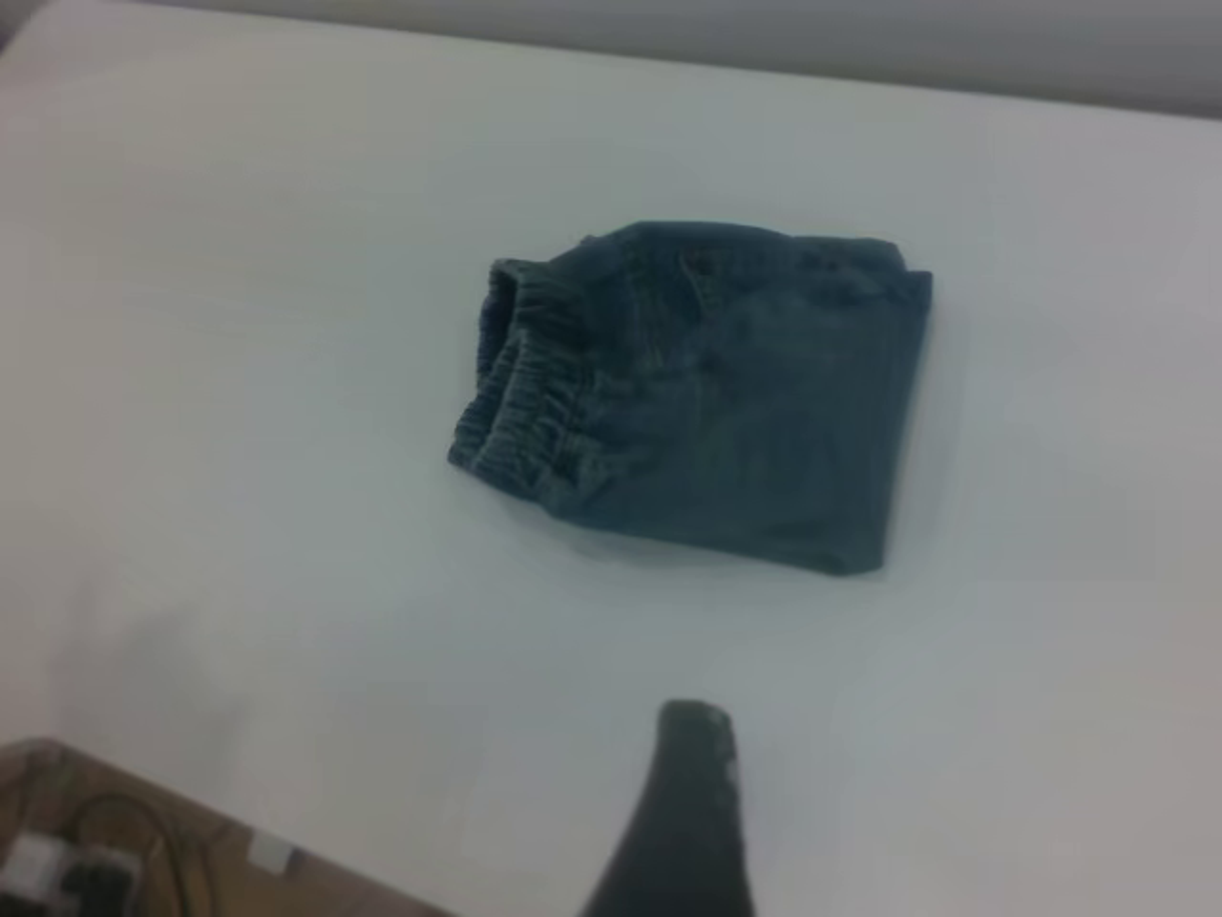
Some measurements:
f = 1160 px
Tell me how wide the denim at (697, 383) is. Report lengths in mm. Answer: Approximately 257 mm.
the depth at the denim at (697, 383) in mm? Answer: Approximately 658 mm.
